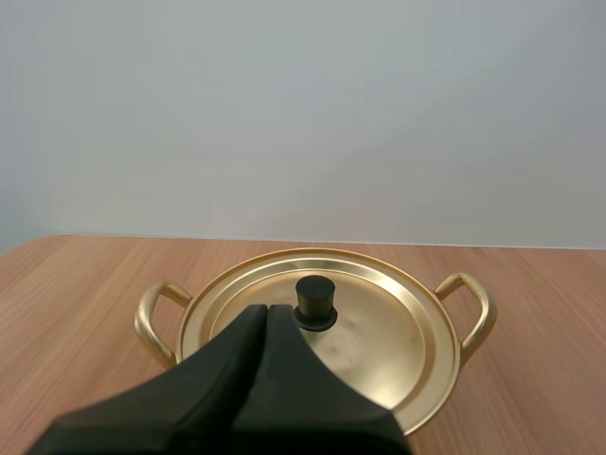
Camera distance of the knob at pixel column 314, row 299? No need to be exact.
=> The knob at pixel column 314, row 299 sits about 21 cm away.
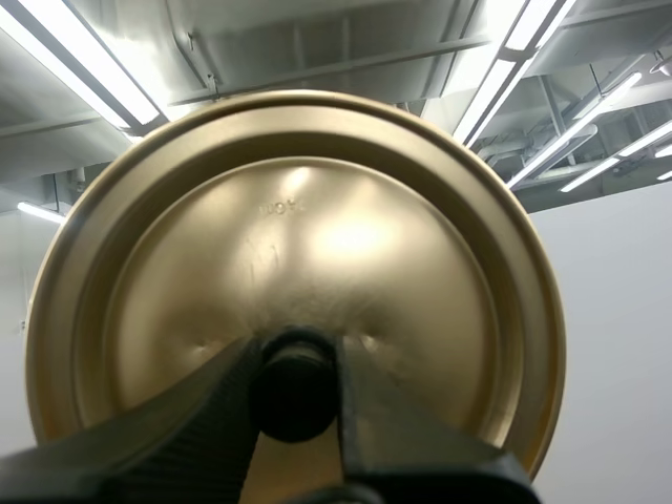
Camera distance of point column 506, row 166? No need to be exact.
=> Point column 506, row 166 sits about 441 cm away.
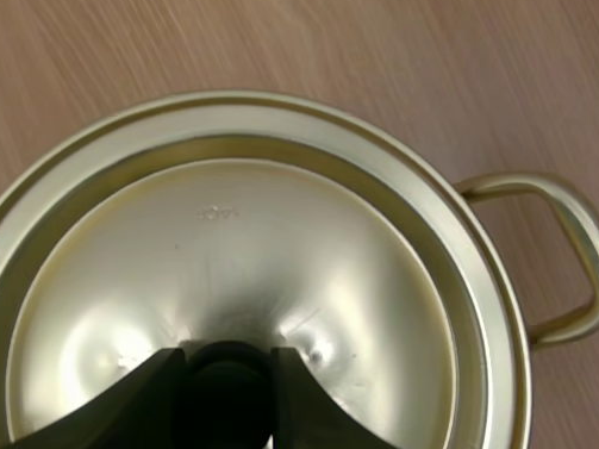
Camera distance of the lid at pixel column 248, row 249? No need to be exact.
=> The lid at pixel column 248, row 249 sits about 14 cm away.
